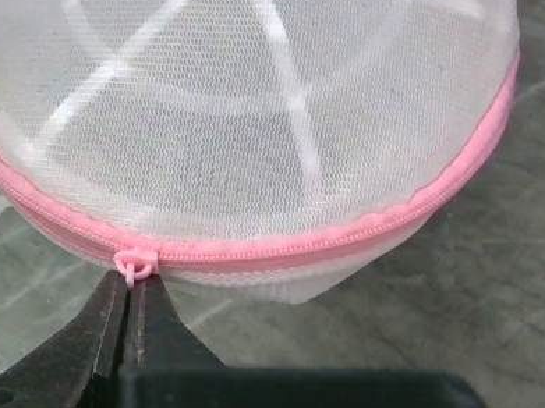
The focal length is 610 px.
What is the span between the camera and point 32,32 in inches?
5.72

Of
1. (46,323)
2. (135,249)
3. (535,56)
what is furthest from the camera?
(535,56)

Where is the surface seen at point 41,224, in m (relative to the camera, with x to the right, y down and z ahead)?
(-0.058, 0.005, 0.144)

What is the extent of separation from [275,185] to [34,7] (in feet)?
0.255

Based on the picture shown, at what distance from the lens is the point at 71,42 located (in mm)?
143

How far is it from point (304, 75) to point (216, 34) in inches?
0.91

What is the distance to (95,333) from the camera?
9.7cm

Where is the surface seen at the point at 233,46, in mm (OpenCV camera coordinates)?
(-10, -37, 145)

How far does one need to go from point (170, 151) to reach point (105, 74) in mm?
25

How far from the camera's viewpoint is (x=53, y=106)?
138 mm

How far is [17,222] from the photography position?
10.57 inches

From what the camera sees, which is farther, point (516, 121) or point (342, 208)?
point (516, 121)

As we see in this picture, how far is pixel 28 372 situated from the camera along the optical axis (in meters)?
0.080

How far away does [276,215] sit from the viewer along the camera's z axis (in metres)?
0.140

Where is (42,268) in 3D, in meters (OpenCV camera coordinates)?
(-0.105, 0.029, 0.263)

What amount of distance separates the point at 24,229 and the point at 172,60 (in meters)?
0.162

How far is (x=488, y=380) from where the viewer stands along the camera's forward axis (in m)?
0.249

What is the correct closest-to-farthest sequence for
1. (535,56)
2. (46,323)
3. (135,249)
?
(135,249) < (46,323) < (535,56)

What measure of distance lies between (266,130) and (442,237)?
5.60 inches

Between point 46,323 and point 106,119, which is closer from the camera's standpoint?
point 106,119

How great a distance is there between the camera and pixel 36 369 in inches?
3.17

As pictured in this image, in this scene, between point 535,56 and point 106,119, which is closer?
point 106,119

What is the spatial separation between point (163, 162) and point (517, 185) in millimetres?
179
